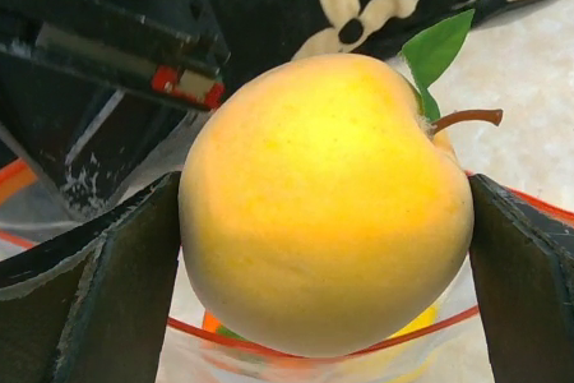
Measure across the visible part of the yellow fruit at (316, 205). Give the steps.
Physical size ≈ 6.8 cm
Opposite edges: (254, 80), (382, 338)
Apparent size = √((382 − 254)² + (338 − 80)²) = 288 px
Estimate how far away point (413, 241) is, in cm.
10.6
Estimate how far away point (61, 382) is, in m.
0.078
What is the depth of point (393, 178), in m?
0.108
